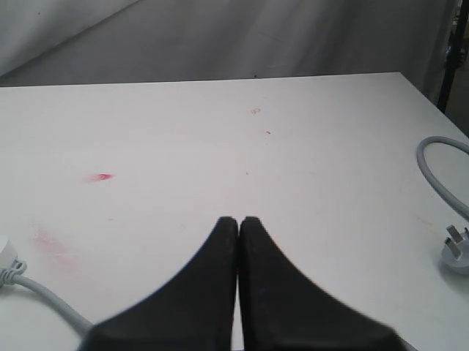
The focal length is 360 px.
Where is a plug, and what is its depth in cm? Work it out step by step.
Pixel: (455, 254)
Endpoints: (455, 227), (455, 270)
Apparent size = 270 - 227 = 43 px
Actual size ~ 3.5 cm
Distance from the camera = focal length * actual size / apparent size = 360 * 3.5 / 43 = 29.3 cm
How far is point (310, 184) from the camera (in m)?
0.413
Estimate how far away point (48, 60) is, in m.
0.933
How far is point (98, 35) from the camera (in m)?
0.906
